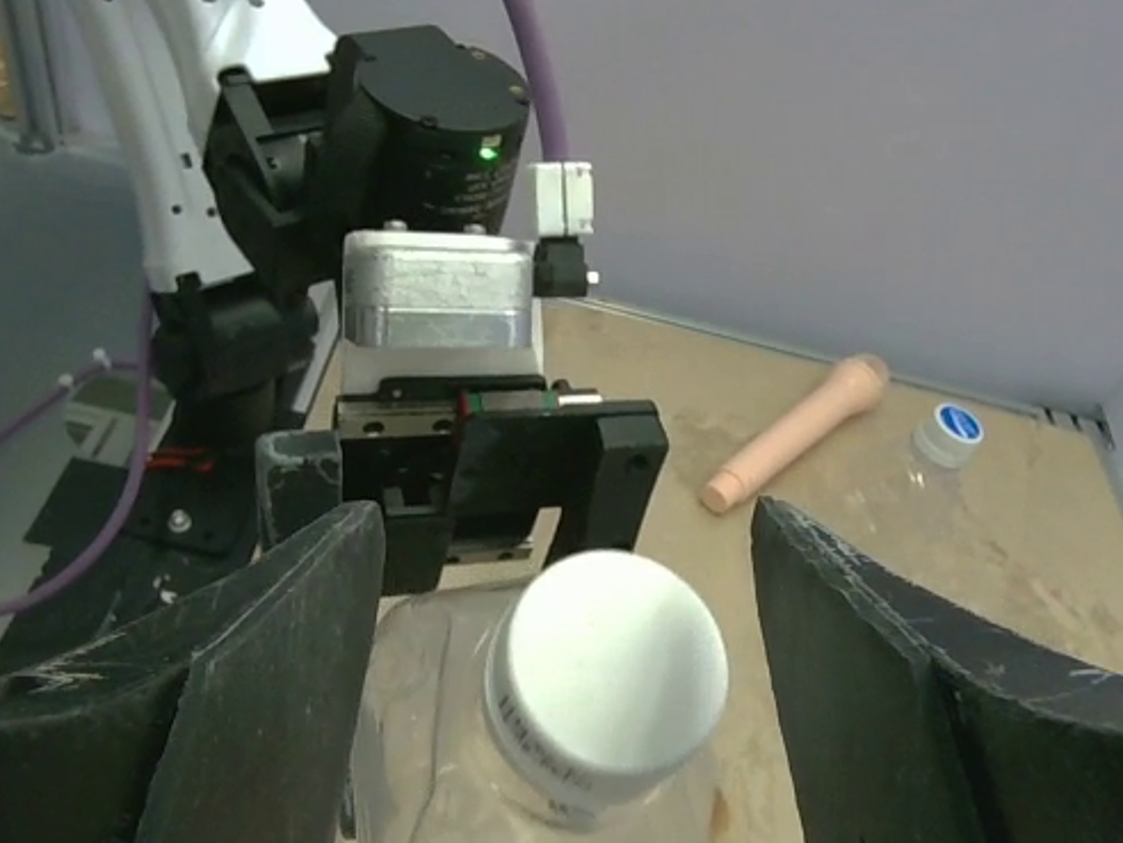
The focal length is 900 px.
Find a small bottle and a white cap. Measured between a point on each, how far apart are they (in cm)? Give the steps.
Small bottle: pixel (535, 784), depth ≈ 14.8 cm
White cap: pixel (606, 670), depth ≈ 14.6 cm
Gap across the image ≈ 2.3 cm
Depth gap = 14.8 - 14.6 = 0.2 cm
Distance = √(gap across the image² + depth gap²) = √(2.3² + 0.2²) = 2.3 cm
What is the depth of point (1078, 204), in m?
0.76
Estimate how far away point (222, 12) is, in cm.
35.6
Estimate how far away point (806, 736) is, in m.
0.12
